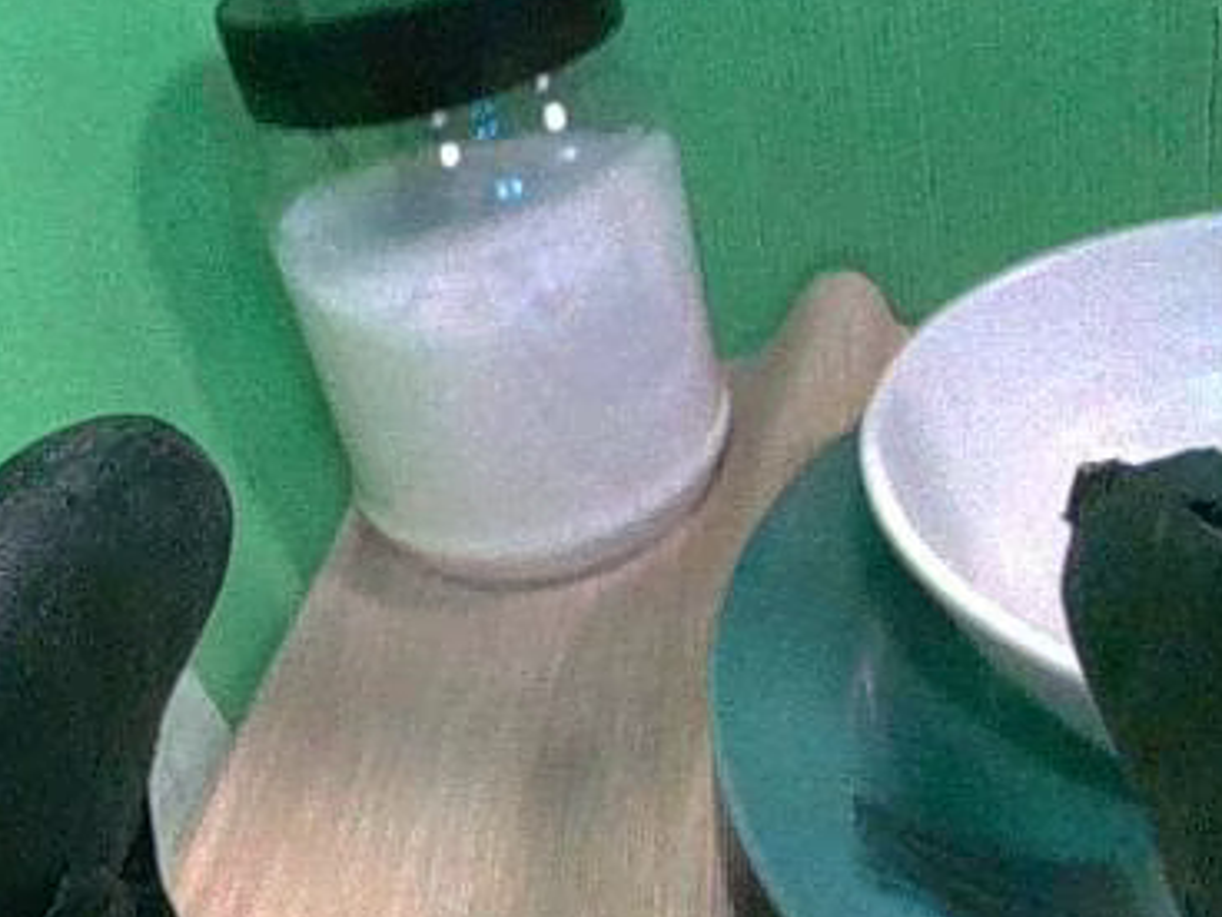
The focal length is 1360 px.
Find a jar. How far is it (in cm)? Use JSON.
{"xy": [479, 220], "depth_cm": 29.8}
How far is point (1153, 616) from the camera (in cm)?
8.8
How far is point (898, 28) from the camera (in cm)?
36.4
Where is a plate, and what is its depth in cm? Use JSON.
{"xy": [841, 676], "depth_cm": 25.6}
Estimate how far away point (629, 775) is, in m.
0.275
